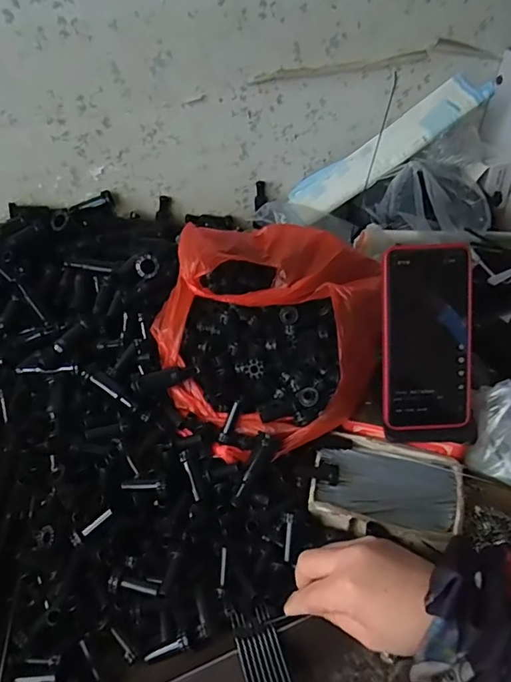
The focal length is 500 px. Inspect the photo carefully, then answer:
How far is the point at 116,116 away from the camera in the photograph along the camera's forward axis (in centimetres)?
60.6

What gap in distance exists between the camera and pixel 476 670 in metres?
0.28

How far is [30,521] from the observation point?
39.4 cm

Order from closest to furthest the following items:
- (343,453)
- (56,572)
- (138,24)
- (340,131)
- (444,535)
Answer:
(56,572) < (444,535) < (343,453) < (138,24) < (340,131)

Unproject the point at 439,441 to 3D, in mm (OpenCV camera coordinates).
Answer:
(170, 93, 464)

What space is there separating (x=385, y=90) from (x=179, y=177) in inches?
12.49

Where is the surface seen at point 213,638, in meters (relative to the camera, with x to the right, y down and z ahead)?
(-0.031, 0.221, 0.373)

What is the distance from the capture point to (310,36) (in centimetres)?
62.5

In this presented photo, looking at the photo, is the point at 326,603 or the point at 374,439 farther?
the point at 374,439

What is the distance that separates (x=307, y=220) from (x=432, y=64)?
0.28 m

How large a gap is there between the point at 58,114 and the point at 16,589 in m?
0.50

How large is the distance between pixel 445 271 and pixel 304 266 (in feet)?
0.45

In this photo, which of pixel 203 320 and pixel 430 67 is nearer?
pixel 203 320

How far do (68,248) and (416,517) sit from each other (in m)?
0.48

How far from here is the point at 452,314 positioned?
0.45 metres

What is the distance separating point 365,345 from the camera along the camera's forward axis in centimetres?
49.8

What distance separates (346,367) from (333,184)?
0.36m

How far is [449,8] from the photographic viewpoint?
26.00 inches

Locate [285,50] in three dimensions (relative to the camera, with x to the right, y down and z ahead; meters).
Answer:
(0.037, -0.360, 0.624)

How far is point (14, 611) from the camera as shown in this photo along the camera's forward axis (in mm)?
358

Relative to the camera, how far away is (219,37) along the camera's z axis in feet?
1.93

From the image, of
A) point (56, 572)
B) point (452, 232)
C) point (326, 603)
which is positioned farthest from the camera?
point (452, 232)

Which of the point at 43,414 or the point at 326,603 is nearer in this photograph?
the point at 326,603
